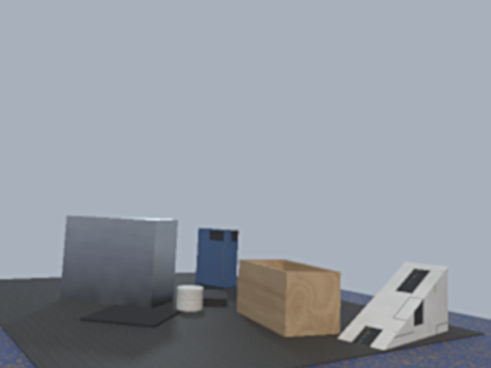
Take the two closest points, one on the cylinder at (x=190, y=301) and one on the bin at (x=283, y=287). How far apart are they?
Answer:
approximately 1.7 inches
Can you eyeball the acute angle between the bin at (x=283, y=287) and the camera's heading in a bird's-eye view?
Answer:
approximately 23 degrees
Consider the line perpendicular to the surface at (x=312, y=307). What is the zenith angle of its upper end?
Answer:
approximately 90 degrees
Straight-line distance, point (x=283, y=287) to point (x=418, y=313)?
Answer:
approximately 5.5 inches
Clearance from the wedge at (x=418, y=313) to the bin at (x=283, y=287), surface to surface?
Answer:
approximately 0.4 inches
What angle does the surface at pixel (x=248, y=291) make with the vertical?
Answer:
approximately 0 degrees
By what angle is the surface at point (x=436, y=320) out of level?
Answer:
approximately 90 degrees
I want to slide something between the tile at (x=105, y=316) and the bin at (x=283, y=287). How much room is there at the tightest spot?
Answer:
approximately 2.7 inches
